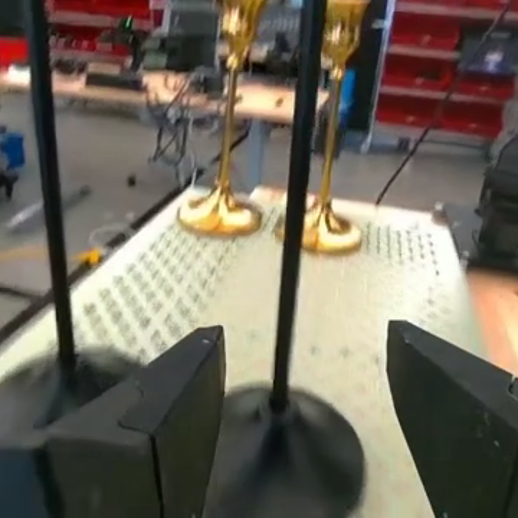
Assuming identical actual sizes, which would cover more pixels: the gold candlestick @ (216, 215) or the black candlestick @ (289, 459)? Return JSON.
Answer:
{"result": "the black candlestick"}
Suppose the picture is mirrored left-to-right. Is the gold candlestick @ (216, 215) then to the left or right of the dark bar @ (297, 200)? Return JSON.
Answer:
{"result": "right"}
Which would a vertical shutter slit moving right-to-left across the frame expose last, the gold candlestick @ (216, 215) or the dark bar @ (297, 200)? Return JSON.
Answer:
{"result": "the gold candlestick"}
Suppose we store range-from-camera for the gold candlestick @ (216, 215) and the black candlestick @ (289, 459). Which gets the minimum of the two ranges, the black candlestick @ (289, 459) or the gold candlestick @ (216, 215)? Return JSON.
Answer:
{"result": "the black candlestick"}
